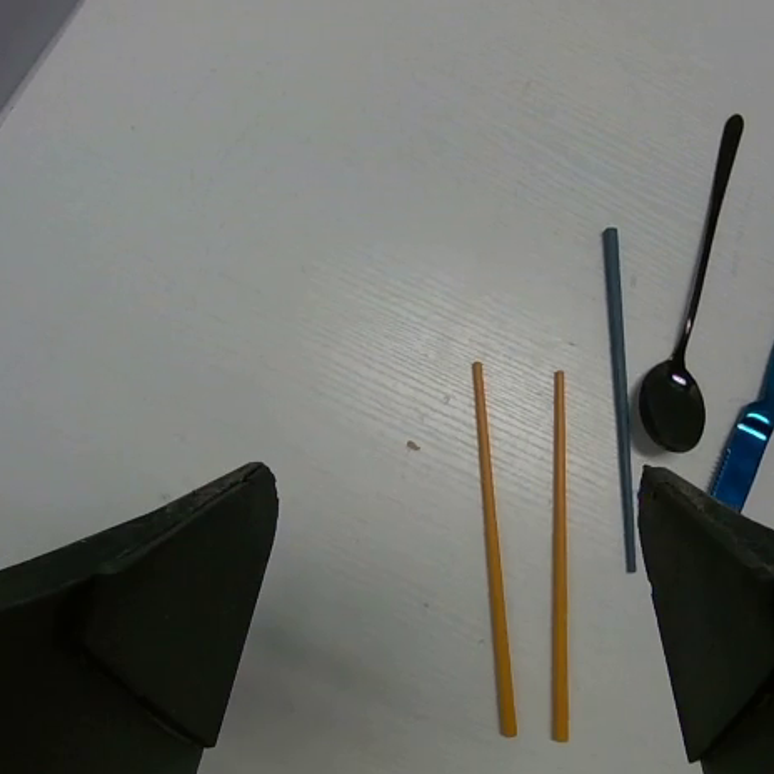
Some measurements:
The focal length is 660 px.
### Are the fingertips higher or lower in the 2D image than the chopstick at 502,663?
In the 2D image, the fingertips appear higher than the chopstick at 502,663.

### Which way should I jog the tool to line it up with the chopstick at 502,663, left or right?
Looks like right.

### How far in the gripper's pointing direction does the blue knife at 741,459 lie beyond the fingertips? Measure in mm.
I'd say 124 millimetres.

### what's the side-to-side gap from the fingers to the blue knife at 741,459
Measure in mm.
149 millimetres to the right or so.

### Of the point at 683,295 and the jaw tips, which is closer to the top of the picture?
The point at 683,295 is nearer the top of the picture than the jaw tips.

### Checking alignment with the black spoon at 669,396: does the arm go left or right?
Easy: right.

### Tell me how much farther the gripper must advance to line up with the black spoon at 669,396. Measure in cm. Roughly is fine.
About 14 centimetres, forward only.

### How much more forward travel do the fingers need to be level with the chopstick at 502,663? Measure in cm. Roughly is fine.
The chopstick at 502,663 is 3 centimetres ahead.

